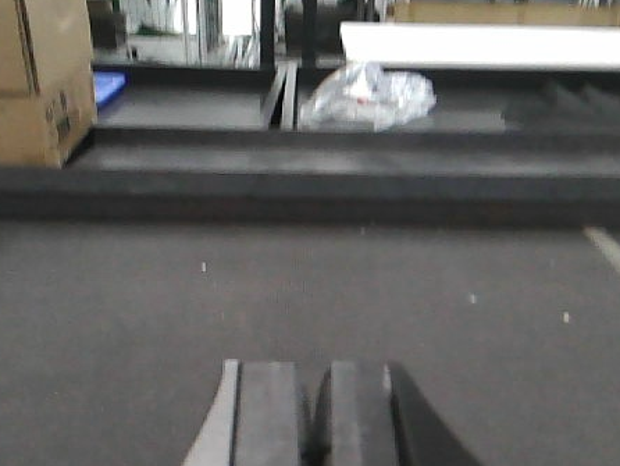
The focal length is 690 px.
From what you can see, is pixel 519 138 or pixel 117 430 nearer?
pixel 117 430

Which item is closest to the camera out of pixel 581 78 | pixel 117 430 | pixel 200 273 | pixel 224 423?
pixel 224 423

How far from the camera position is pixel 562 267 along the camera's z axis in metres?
0.81

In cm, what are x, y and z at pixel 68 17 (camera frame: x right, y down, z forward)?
(-33.6, -30.1, 95.3)

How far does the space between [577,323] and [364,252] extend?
25.4cm

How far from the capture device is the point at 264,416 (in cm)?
9.7

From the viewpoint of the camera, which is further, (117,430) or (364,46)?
(364,46)

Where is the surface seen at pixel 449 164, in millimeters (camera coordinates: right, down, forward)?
(220, -107, 1072)

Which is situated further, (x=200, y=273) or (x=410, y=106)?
(x=410, y=106)

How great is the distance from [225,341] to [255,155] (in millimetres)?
493

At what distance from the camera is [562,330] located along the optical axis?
69.5 cm

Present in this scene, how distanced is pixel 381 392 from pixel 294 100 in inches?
58.63

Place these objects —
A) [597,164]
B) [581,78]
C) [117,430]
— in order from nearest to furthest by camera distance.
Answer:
[117,430] < [597,164] < [581,78]

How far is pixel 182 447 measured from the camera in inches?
21.61

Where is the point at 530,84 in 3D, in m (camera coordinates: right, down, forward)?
(0.604, -0.408, 1.870)

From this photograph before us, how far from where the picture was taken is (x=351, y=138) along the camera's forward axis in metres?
1.13

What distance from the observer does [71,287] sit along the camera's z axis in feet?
2.47

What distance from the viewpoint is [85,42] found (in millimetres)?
1029

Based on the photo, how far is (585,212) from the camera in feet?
2.93

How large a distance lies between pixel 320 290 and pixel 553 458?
0.992 feet

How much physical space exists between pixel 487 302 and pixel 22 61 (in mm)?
616

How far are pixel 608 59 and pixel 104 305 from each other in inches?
71.56

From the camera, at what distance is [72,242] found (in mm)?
841
